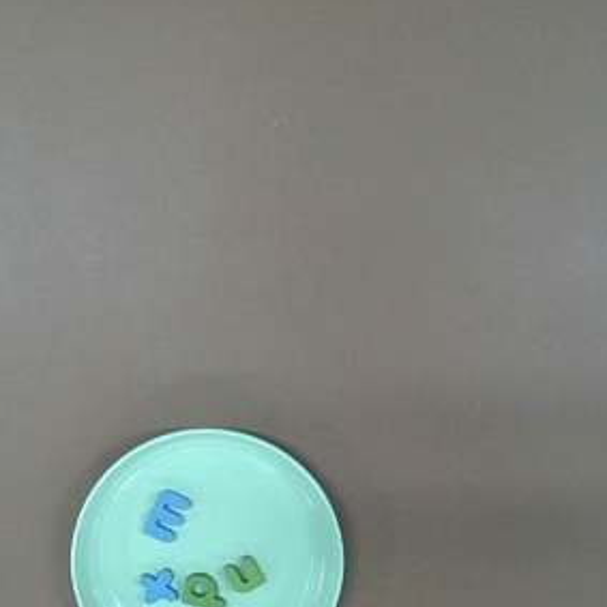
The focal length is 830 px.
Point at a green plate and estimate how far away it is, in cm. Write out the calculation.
Pixel: (209, 554)
Opposite edges: (71, 561), (342, 561)
Size in the image = 342 - 71 = 271 px
Real size ≈ 19.9 cm
Distance from the camera = focal length × real size / size in the image = 830 × 19.9 / 271 = 60.9 cm
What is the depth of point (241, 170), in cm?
60.9
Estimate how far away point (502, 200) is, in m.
0.612
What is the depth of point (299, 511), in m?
0.624
